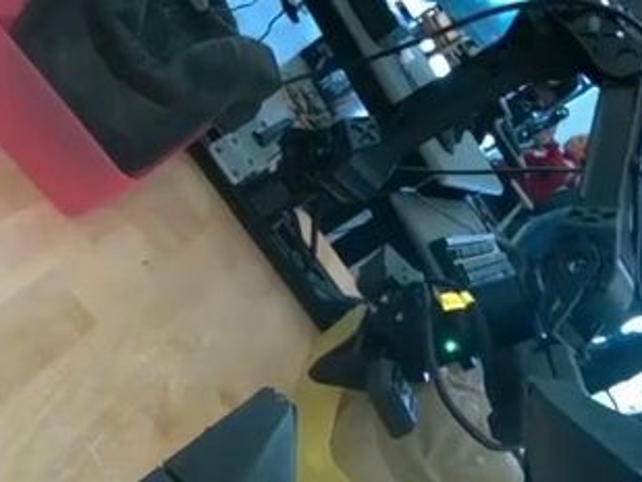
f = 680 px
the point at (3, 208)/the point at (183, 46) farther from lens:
The point at (183, 46).
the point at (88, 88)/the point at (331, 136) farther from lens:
The point at (331, 136).
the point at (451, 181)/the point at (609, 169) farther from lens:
The point at (451, 181).
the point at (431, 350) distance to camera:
54 centimeters.
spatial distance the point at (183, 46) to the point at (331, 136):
20 centimeters.
